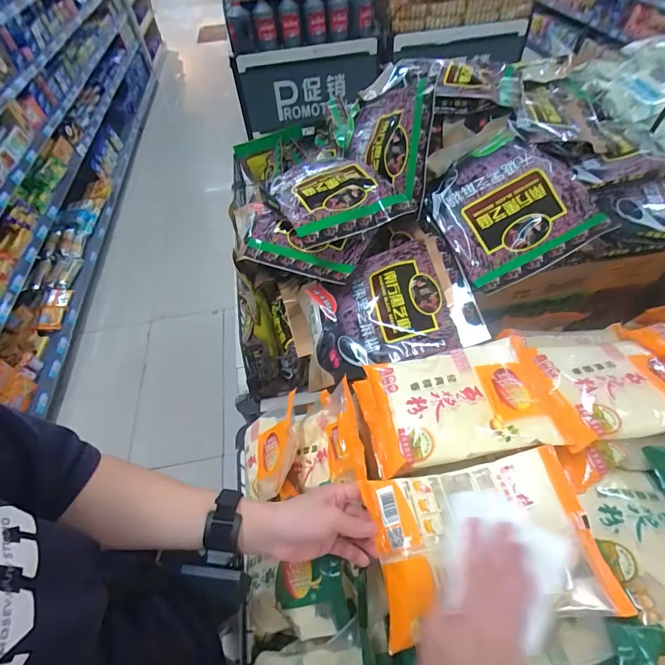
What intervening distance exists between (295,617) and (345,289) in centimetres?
50.8

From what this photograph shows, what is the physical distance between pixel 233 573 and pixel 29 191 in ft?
8.597

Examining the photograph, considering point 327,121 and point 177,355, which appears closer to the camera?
point 327,121

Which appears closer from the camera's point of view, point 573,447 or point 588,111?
point 573,447

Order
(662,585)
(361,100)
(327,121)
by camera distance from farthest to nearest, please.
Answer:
(327,121)
(361,100)
(662,585)

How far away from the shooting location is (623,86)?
3.244 feet

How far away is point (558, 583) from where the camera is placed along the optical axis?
369 mm

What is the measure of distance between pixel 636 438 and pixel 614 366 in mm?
99

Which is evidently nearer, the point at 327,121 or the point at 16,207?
the point at 327,121

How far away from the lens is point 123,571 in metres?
0.415

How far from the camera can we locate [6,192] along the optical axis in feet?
6.018

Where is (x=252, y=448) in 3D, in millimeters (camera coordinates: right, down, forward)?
(-139, 202, 652)

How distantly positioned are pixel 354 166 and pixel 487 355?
1.459 feet

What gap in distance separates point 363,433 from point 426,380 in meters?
0.136

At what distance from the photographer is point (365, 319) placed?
67.0 centimetres

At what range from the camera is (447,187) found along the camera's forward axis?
2.180 ft

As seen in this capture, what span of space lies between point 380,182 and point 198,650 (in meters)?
0.753

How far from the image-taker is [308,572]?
474mm

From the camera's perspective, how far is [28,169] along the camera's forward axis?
7.217 feet

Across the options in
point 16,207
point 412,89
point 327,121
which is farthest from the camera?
point 16,207

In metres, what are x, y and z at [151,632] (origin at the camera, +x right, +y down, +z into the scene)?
(-0.195, 0.323, 0.405)

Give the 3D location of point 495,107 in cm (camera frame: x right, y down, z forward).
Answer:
(31.0, -42.8, 71.4)

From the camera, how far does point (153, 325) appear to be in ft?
6.774
